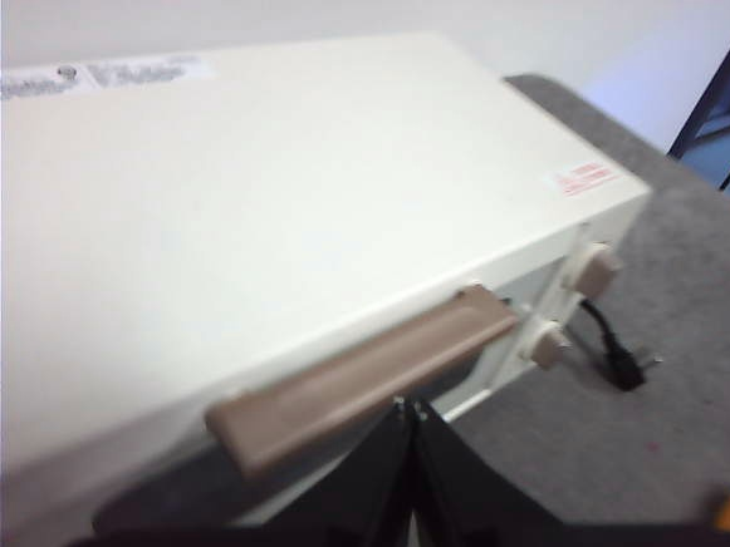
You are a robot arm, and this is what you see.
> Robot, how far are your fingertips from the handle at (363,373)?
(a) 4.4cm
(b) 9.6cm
(b)
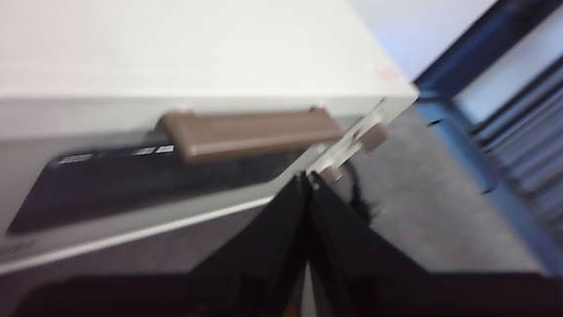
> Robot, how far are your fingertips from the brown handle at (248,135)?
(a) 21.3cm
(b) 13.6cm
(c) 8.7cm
(b)
